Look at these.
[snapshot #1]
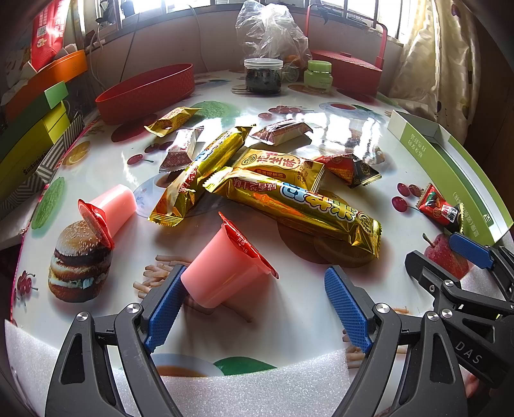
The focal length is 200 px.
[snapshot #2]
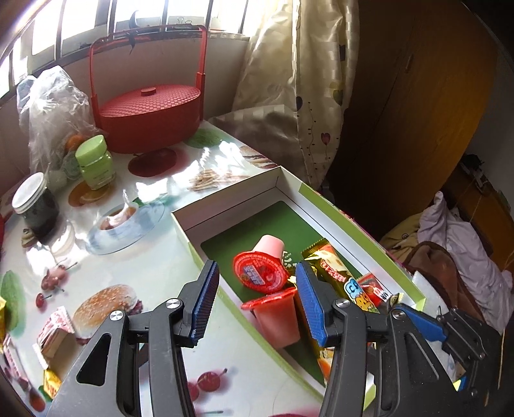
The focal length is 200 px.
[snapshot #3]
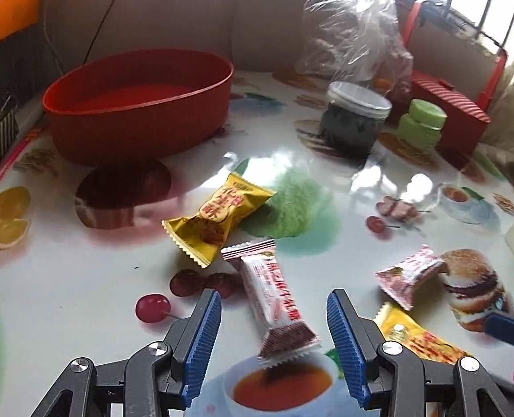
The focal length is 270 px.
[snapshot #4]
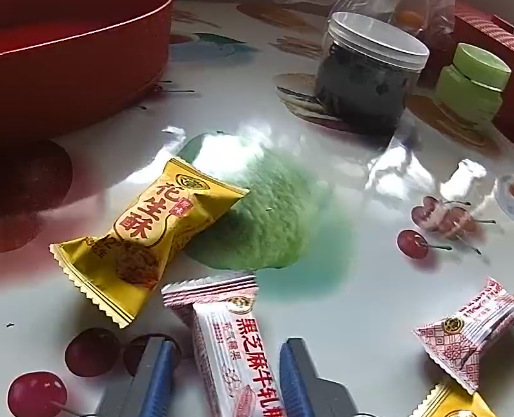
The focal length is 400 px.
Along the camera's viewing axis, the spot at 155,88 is 10 inches out.
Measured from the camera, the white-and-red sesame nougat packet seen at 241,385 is 4 inches away.
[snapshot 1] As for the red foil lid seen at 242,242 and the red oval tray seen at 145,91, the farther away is the red oval tray.
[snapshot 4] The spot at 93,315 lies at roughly 5 inches from the camera.
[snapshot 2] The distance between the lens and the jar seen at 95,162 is 8 inches.
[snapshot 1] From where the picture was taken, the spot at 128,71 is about 15 inches away.
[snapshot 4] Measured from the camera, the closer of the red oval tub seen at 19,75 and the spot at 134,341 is the spot at 134,341.
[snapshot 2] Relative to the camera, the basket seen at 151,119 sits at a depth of 10 inches.
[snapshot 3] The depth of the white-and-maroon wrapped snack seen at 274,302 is 5 inches.
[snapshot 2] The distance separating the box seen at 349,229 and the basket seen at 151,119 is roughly 13 inches.
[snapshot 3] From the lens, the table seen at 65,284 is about 5 inches away.
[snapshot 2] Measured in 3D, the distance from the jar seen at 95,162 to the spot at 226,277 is 9 inches.
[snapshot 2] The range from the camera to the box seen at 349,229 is 8 inches.
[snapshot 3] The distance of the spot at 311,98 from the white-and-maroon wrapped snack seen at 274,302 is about 13 inches.
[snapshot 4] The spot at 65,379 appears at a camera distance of 4 inches.
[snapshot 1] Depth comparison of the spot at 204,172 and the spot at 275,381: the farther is the spot at 204,172.
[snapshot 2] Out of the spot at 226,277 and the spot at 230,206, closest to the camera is the spot at 226,277.
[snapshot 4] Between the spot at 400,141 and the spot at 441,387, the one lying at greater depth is the spot at 400,141.
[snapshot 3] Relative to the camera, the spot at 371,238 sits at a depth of 8 inches.
